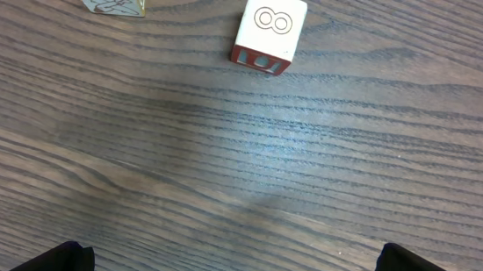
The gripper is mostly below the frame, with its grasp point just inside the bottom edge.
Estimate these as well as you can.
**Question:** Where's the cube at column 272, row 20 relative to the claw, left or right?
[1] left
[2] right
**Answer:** 2

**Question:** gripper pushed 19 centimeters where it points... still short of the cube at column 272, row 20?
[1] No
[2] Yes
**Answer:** 1

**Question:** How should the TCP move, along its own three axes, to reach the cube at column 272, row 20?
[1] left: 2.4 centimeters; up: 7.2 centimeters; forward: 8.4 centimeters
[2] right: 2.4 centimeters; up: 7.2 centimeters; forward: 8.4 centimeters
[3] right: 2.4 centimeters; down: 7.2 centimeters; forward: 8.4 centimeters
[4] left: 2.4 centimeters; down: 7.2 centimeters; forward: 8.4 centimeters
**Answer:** 2

